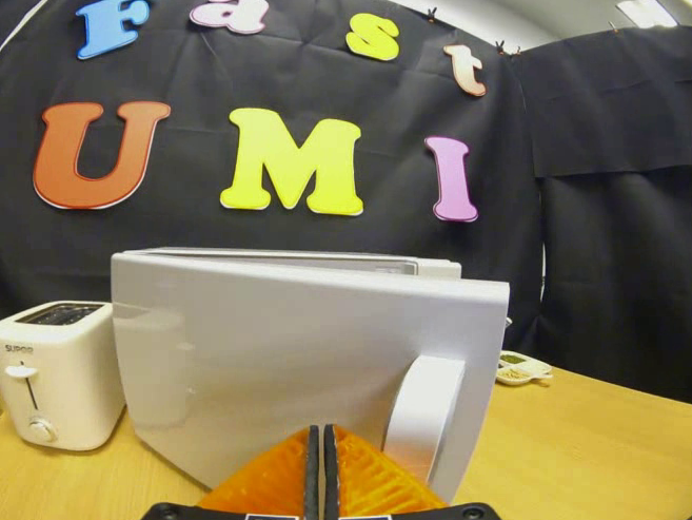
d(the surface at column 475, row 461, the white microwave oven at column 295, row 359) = 0.301 m.
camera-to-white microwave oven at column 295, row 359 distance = 0.162 m.
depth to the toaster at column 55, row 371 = 0.212 m.
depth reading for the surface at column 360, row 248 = 0.818 m.
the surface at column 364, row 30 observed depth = 0.846 m.
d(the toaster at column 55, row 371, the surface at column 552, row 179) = 1.408 m.
